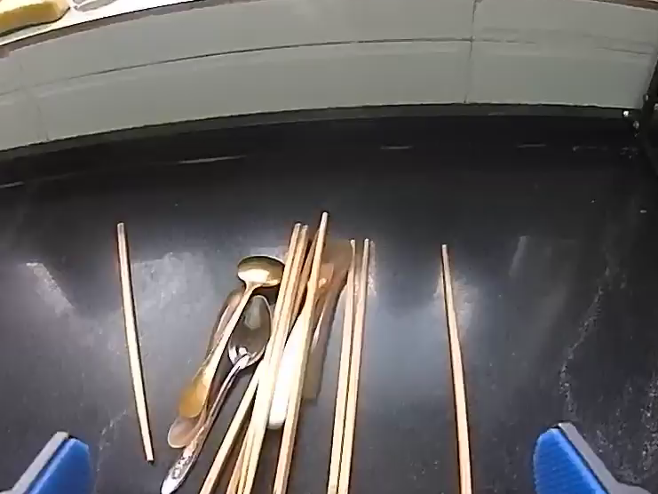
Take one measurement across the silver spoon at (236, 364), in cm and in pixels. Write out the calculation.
Real span ≈ 15.2 cm
Opposite edges: (182, 482), (267, 301)
Apparent span = √((267 − 182)² + (482 − 301)²) = 200 px
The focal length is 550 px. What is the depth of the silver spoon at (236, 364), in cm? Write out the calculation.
Depth = focal length × real span ÷ apparent span = 550 × 15.2 ÷ 200 = 41.8 cm
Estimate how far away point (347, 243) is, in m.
0.467
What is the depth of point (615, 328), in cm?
39.8
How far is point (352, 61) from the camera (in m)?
0.472
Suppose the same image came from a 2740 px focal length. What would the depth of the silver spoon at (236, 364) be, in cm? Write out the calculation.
Depth = focal length × real span ÷ apparent span = 2740 × 15.2 ÷ 200 = 208.2 cm
